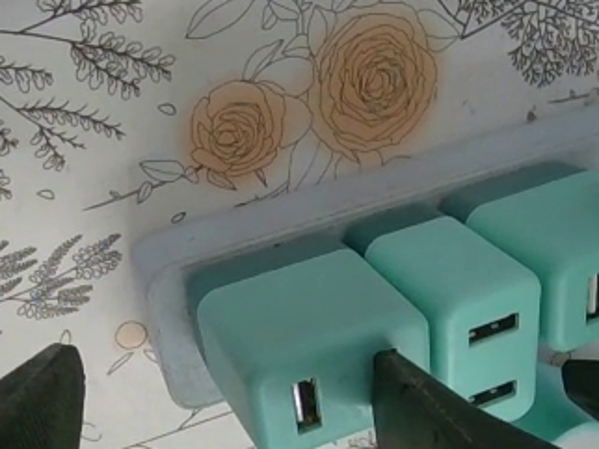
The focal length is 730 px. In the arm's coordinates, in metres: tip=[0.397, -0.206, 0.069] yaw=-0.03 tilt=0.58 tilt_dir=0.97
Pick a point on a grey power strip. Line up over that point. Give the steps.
Grey power strip: at (583, 138)
Where the gripper would land: (215, 350)
Offset right in the image ≈ 0.134 m
Offset up in the image ≈ 0.026 m
Image right, in the arm's axes = (cos(yaw), sin(yaw)) = (cos(-0.03), sin(-0.03)) = (1.000, -0.030)
Image up, in the arm's axes = (-sin(yaw), cos(yaw)) = (0.030, 1.000)
Move = offset right × image right + offset up × image up = 0.134 × (1.000, -0.030) + 0.026 × (0.030, 1.000) = (0.135, 0.022) m
Goal = tip + move = (0.397, -0.206) + (0.135, 0.022) = (0.532, -0.184) m
Distance to move = √(0.135² + 0.022²) = 0.137 m
Lined up before the move (within 0.02 m)? 0.137 ≥ 0.02, so no
